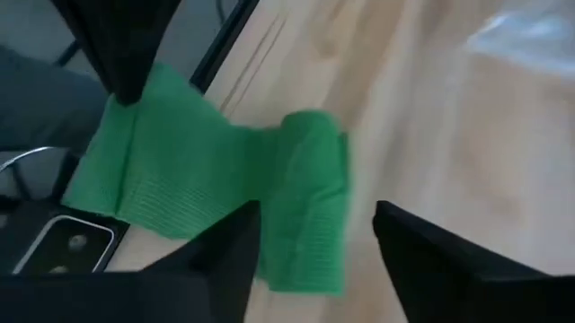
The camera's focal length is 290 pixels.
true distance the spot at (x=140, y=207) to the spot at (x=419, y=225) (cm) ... 14.7
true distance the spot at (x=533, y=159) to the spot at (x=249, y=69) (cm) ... 21.0
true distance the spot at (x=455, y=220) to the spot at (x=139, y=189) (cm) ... 18.5
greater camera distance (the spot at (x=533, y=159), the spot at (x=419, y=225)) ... spot at (x=533, y=159)
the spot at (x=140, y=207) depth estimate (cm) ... 16.4
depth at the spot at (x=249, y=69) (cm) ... 24.3
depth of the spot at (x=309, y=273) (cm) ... 14.6
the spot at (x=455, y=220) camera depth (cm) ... 17.1
